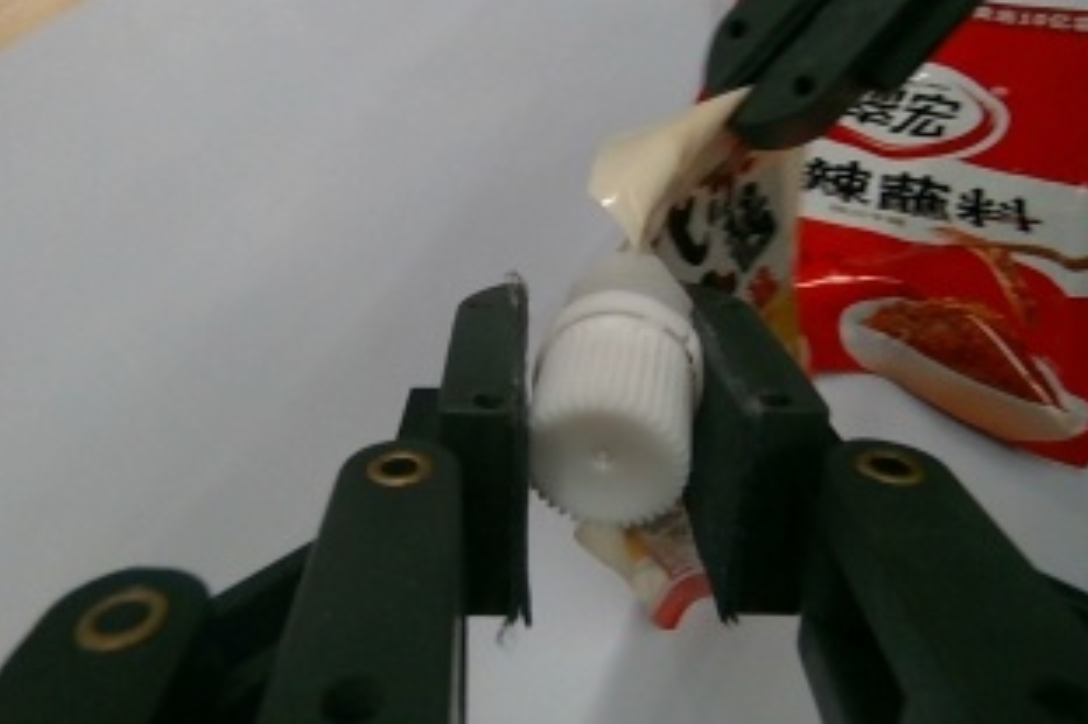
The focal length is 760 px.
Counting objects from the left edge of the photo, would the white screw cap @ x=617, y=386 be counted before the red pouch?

Yes.

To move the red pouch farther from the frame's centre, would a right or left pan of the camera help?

Left.

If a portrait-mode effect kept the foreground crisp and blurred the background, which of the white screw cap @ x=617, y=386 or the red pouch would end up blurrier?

The red pouch.

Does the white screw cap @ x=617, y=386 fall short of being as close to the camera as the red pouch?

No.

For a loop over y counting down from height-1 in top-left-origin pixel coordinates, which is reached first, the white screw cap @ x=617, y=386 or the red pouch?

The white screw cap.

